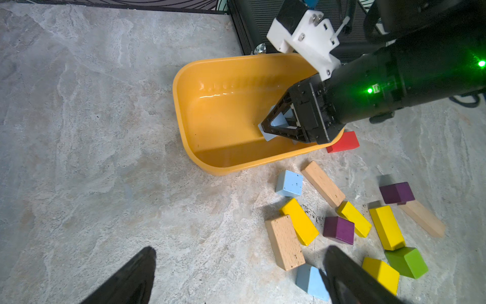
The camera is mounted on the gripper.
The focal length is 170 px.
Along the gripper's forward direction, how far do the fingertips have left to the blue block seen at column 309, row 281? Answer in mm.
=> Estimated 62 millimeters.
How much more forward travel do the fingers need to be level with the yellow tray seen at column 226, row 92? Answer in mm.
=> 263 millimeters more.
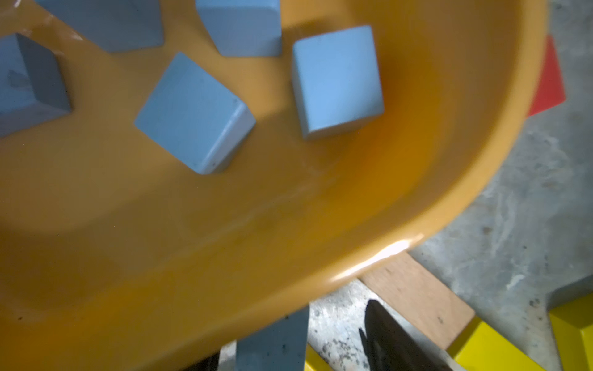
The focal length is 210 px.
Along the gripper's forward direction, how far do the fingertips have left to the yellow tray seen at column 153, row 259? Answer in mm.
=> Estimated 20 millimeters.
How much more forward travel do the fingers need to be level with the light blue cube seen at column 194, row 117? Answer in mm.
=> 18 millimeters more.
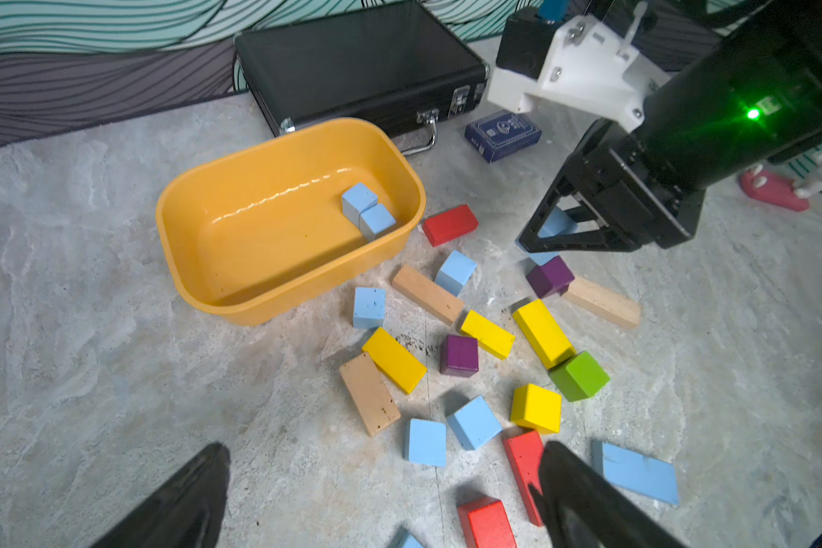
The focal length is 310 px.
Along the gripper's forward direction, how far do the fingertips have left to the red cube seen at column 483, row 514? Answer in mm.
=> Estimated 69 millimeters.
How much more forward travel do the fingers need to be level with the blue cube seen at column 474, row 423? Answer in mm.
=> 117 millimeters more.
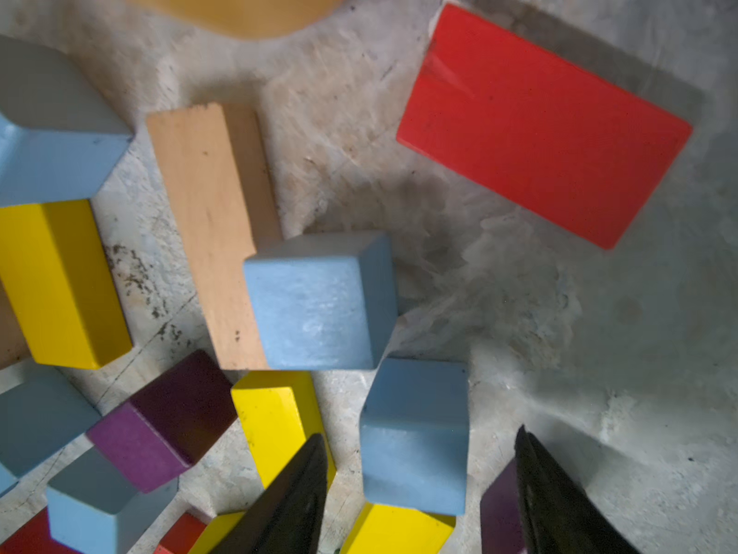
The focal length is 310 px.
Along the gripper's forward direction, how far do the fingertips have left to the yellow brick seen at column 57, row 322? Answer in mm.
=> Estimated 28 millimeters.
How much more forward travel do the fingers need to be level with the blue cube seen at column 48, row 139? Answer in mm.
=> 23 millimeters more.
